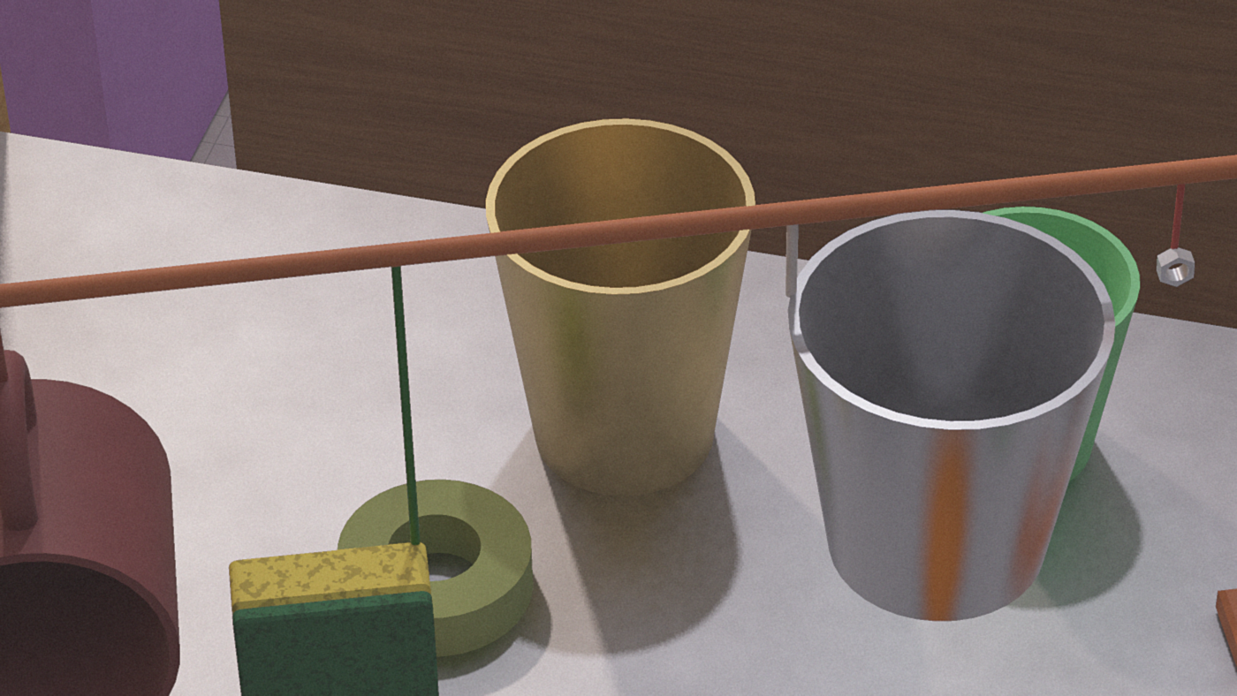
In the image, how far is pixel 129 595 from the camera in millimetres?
1145

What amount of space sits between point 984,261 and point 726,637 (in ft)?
0.81

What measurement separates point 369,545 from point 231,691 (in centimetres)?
7.0

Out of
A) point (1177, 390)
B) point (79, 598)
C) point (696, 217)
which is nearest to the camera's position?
point (696, 217)

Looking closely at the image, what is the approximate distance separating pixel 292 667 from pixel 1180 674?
335 mm

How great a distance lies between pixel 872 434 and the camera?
105.2cm

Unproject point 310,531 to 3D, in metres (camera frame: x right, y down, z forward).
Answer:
(-0.108, 0.064, 1.352)

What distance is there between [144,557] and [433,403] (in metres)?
0.33

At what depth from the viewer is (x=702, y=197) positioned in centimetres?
134.8

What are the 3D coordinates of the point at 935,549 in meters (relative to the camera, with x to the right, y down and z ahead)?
(0.089, 0.057, 1.083)

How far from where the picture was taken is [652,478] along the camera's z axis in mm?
1357

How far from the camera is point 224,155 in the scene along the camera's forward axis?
260.0 centimetres

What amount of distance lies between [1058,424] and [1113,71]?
691 millimetres

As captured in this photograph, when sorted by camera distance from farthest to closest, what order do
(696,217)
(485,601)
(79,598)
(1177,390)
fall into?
(1177,390)
(485,601)
(79,598)
(696,217)

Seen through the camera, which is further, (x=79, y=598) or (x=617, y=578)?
(x=617, y=578)

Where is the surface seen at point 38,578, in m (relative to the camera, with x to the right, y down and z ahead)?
(-0.175, 0.070, 1.161)

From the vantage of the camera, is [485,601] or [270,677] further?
[485,601]

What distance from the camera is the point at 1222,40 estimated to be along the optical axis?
1694mm

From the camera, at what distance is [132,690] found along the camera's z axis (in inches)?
43.85

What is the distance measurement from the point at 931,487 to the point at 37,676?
0.895 feet

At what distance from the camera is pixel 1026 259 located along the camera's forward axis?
110.2cm

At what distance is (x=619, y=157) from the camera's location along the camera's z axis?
135.2 cm
